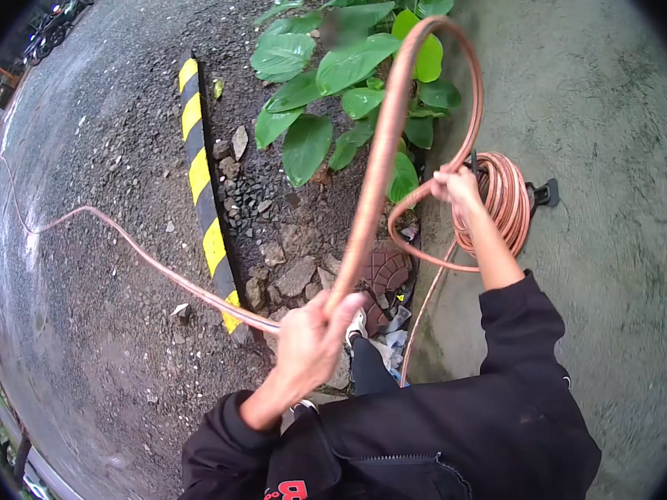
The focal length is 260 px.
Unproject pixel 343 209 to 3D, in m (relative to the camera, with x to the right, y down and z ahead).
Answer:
(0.050, -0.195, 1.236)

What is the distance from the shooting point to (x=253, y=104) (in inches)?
48.86

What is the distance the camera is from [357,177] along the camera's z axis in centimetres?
122.0

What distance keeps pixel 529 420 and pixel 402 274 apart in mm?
1041

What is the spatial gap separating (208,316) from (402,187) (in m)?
1.150

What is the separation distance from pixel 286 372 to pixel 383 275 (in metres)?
0.973

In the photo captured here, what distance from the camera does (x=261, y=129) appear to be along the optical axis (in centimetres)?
71.2

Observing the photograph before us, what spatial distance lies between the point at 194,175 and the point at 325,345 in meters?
1.216

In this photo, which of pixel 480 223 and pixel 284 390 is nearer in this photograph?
pixel 284 390

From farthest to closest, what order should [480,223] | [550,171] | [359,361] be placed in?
[359,361] → [550,171] → [480,223]

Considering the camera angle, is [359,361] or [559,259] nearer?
[559,259]

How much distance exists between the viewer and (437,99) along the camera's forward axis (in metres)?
0.698

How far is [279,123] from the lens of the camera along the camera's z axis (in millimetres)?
677

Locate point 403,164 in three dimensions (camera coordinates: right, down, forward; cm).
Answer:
(22.6, -27.8, 77.8)

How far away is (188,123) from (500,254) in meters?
1.489

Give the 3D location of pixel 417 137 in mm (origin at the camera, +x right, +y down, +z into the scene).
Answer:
(328, -445, 902)

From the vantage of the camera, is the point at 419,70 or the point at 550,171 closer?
the point at 550,171

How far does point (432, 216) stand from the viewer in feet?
3.530

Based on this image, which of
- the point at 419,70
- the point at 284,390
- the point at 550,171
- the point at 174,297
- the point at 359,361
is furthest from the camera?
the point at 174,297

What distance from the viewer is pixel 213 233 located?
3.748ft

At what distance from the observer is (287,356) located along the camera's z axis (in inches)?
8.99

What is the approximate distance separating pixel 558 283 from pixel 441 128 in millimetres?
955

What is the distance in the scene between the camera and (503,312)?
10.80 inches
